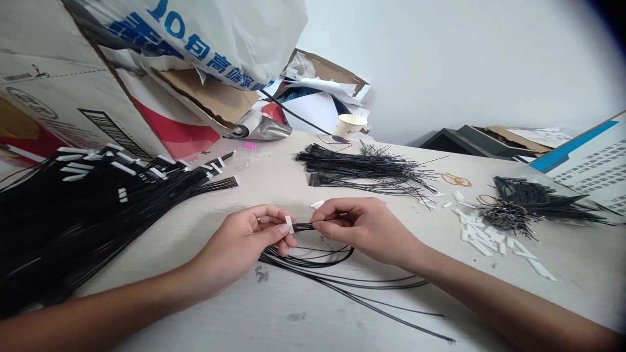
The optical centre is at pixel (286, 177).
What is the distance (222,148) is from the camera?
13.95 inches

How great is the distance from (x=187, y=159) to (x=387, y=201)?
0.395 metres

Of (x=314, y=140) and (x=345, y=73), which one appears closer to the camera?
(x=314, y=140)

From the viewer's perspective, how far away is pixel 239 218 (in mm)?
171

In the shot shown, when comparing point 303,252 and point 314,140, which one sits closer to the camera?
point 303,252

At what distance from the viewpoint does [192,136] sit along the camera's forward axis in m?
0.281

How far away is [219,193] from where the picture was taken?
10.42 inches

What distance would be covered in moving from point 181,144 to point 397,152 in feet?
1.656

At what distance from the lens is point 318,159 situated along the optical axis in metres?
0.358

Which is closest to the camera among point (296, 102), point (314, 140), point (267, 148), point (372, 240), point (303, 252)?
point (372, 240)

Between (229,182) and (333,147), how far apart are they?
29.9 centimetres

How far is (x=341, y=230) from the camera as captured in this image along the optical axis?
15.9 cm

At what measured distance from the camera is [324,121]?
0.625 m

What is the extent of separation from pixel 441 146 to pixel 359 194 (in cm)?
112.6

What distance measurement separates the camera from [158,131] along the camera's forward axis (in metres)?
0.221

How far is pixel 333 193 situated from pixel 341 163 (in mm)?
108

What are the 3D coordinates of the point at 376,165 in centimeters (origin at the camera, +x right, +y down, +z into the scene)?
(20.6, -3.7, 35.9)

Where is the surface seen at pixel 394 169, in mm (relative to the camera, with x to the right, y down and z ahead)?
(245, -26, 355)

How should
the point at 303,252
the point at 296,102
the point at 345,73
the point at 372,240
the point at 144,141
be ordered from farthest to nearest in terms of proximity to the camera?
the point at 345,73 → the point at 296,102 → the point at 144,141 → the point at 303,252 → the point at 372,240

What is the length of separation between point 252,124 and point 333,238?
0.366m

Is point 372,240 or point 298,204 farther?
point 298,204

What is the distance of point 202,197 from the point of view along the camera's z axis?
0.256 metres

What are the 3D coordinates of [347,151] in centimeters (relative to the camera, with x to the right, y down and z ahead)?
(16.6, -9.6, 42.2)
